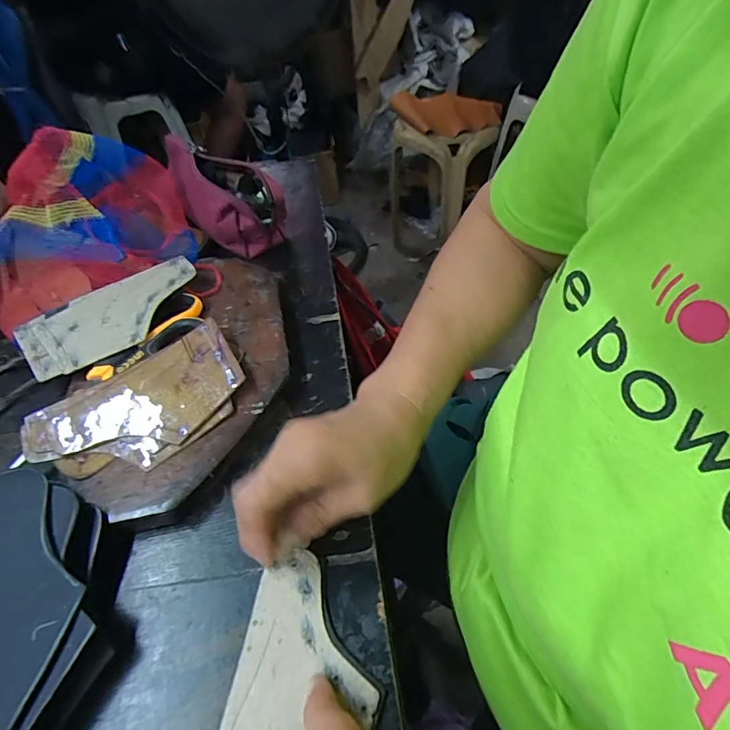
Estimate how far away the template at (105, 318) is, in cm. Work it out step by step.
Edges: (20, 350), (196, 272)
Physical size ~ 16.5 cm
Size in the image = sqrt((196 - 20)**2 + (350 - 272)**2) = 193 px
Focal length ~ 460 px
Distance from the camera = focal length * physical size / size in the image = 460 * 16.5 / 193 = 39.3 cm
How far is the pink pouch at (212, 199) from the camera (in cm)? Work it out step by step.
Edges: (166, 137), (284, 240)
Physical size ~ 17.3 cm
Size in the image = sqrt((284 - 166)**2 + (240 - 137)**2) = 157 px
Distance from the camera = focal length * physical size / size in the image = 460 * 17.3 / 157 = 50.7 cm
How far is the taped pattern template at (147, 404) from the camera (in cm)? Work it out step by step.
Edges: (29, 462), (232, 351)
Physical size ~ 17.1 cm
Size in the image = sqrt((232 - 29)**2 + (462 - 351)**2) = 231 px
Distance from the camera = focal length * physical size / size in the image = 460 * 17.1 / 231 = 34.1 cm
